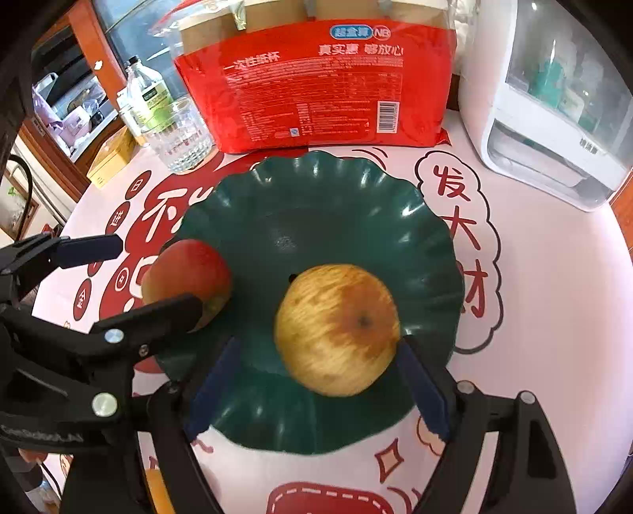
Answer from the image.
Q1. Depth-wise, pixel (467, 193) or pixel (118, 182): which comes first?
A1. pixel (467, 193)

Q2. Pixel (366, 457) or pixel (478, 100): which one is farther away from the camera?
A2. pixel (478, 100)

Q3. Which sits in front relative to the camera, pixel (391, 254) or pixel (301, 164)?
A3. pixel (391, 254)

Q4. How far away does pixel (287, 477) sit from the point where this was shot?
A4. around 12.2 cm

